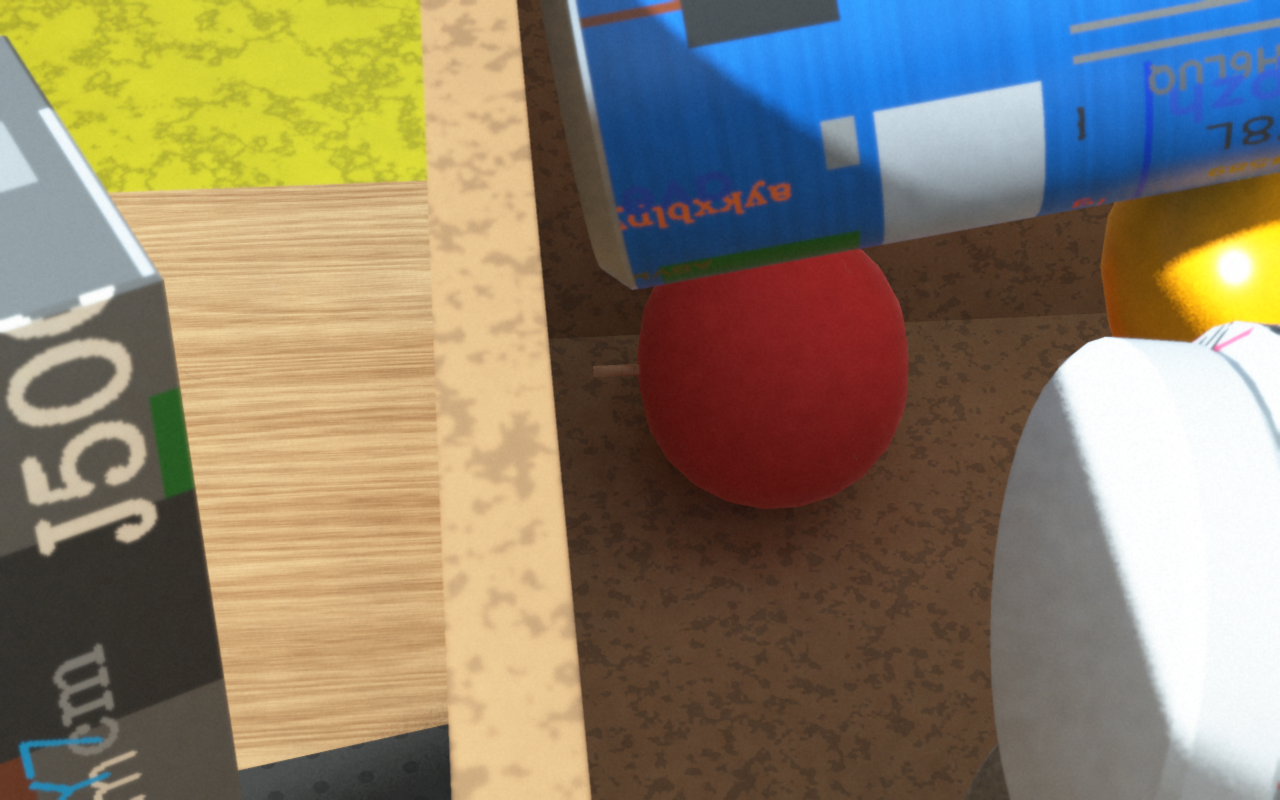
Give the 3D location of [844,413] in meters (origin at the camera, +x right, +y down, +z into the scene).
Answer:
(0.043, 0.003, 0.507)

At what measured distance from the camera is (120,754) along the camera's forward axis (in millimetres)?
345

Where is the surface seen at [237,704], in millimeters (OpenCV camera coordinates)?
(-84, 63, 504)

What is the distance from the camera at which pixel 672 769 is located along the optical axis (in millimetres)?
490

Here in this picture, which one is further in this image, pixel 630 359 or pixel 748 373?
pixel 630 359

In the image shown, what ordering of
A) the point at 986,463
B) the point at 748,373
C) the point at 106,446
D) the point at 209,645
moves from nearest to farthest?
the point at 106,446 → the point at 209,645 → the point at 748,373 → the point at 986,463

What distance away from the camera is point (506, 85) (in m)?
0.291

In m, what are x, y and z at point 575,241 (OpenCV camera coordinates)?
(-0.015, -0.037, 0.567)

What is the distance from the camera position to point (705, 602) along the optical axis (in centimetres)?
52.4

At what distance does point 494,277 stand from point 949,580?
28.3 centimetres

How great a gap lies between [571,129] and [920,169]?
4.9 cm

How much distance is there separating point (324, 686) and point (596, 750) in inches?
2.38

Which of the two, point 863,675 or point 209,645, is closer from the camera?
point 209,645

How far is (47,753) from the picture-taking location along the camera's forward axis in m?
0.337

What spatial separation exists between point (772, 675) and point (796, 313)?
0.076 m

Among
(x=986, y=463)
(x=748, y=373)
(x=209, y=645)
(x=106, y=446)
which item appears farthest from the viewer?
(x=986, y=463)

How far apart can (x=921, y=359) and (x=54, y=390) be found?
318mm

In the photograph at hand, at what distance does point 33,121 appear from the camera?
0.318m

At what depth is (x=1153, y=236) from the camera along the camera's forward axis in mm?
385

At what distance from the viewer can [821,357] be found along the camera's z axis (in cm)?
50.3

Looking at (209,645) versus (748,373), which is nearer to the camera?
(209,645)

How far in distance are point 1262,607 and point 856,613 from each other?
240 millimetres

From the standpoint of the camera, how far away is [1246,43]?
32.9cm
